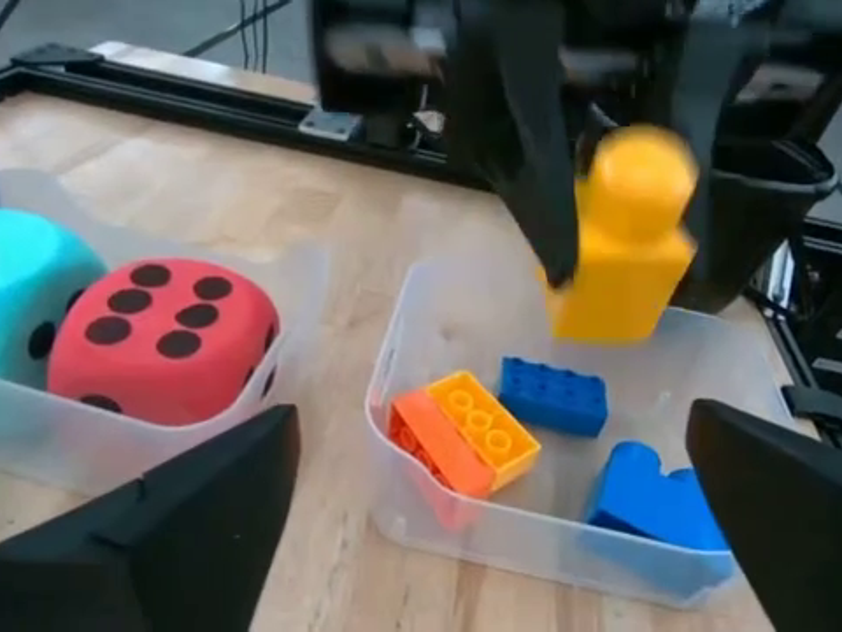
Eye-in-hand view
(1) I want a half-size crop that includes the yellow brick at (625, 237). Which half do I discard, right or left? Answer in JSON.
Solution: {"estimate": "left"}
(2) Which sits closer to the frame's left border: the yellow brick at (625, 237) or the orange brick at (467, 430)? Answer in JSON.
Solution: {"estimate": "the orange brick"}
